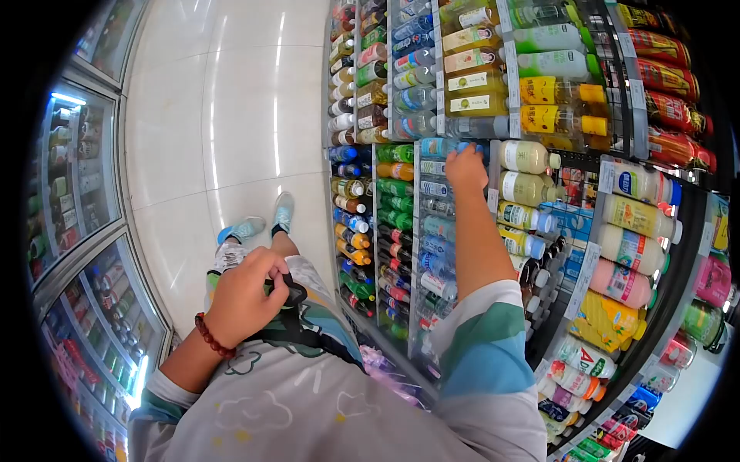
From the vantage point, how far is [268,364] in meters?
0.235

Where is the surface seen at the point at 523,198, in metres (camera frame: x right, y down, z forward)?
(0.282, -0.068, 0.428)

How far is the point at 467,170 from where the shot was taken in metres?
0.454

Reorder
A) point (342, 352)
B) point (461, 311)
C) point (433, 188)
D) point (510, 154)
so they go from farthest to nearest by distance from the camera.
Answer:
point (433, 188) → point (510, 154) → point (342, 352) → point (461, 311)

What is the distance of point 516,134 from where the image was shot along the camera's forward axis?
401 mm

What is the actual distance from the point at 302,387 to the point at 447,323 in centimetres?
22.3

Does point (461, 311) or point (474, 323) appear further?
point (461, 311)

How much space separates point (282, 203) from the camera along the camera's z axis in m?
1.189

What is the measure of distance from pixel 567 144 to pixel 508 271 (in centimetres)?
36.6

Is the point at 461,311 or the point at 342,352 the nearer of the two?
the point at 461,311

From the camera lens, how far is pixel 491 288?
0.972 feet

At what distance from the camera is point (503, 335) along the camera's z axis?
237 millimetres

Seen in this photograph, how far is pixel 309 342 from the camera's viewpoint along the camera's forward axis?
1.010ft

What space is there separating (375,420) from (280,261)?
235 mm

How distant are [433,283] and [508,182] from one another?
421mm

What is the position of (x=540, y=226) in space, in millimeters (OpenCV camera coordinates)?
(320, -12, 422)

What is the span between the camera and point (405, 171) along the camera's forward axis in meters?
0.794

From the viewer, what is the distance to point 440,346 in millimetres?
329

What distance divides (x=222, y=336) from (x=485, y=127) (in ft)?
2.188

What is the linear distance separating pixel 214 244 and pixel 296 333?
1066 mm

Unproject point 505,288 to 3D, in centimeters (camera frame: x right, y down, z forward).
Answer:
(16.2, 7.8, 29.0)

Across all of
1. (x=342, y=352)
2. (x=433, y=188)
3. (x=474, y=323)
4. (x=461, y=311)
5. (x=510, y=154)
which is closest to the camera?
(x=474, y=323)
